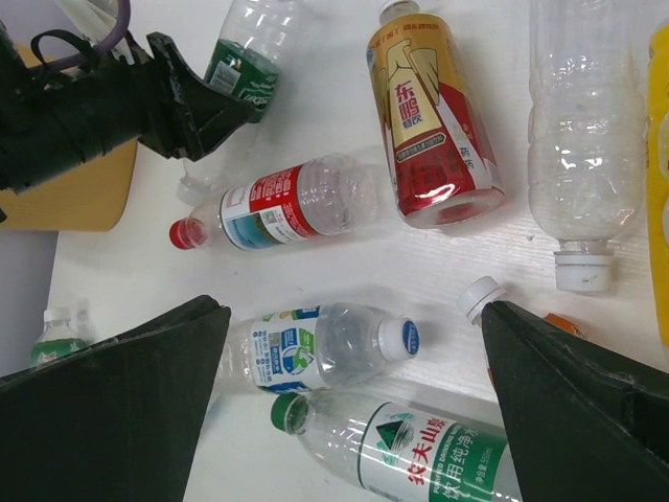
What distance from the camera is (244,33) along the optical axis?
49.9 cm

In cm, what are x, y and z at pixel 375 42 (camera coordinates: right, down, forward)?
(3.0, -15.0, 32.1)

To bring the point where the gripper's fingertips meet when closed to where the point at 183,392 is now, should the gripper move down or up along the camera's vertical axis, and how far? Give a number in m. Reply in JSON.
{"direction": "down", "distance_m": 0.018}

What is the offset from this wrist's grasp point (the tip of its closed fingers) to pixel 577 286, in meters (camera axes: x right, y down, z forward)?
(0.134, 0.003, 0.101)

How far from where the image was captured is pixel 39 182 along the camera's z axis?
328 millimetres

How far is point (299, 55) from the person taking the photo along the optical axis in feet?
1.473

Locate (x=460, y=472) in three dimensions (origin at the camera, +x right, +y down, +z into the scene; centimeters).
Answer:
(7.6, 13.2, 26.5)

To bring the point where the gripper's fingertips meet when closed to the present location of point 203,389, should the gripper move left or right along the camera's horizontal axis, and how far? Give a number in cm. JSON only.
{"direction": "left", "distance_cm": 4.4}

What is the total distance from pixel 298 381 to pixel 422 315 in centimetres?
10.8

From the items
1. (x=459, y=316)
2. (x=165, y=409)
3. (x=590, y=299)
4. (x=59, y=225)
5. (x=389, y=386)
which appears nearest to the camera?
(x=165, y=409)

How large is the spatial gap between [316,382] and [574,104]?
252mm

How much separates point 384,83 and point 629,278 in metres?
0.207

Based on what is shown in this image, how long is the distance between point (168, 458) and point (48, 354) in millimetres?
593

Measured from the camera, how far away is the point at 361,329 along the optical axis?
1.087 ft

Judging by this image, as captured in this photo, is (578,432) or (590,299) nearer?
(578,432)

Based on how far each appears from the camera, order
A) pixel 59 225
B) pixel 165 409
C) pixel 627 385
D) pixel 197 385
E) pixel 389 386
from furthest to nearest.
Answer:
pixel 59 225 → pixel 389 386 → pixel 197 385 → pixel 165 409 → pixel 627 385

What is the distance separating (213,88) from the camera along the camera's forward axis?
0.387m

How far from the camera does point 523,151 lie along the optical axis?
0.314m

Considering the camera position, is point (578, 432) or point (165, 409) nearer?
point (578, 432)

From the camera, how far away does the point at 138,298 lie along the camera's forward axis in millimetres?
584

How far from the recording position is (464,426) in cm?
29.5

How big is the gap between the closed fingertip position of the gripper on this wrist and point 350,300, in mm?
245

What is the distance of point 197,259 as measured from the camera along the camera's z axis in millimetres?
520

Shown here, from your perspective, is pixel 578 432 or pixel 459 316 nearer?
pixel 578 432

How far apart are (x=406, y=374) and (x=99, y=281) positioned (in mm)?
479

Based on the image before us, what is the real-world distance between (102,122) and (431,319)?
0.285m

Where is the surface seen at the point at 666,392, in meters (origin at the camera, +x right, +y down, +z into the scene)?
(0.052, 0.022, 0.067)
